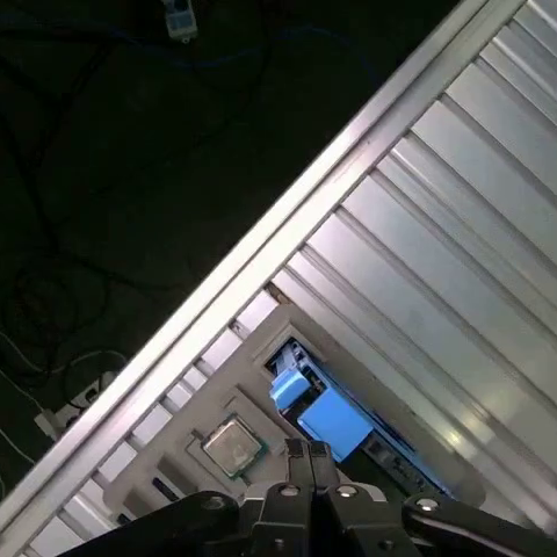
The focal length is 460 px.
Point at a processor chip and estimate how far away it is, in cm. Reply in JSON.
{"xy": [230, 446], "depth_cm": 33.3}
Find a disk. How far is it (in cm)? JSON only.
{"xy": [327, 419], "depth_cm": 19.4}
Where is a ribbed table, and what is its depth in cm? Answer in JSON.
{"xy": [507, 232], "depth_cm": 35.4}
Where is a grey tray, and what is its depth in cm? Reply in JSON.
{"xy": [176, 441], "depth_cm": 34.4}
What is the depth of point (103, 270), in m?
1.182
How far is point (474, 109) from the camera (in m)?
0.352
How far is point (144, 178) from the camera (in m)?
1.177
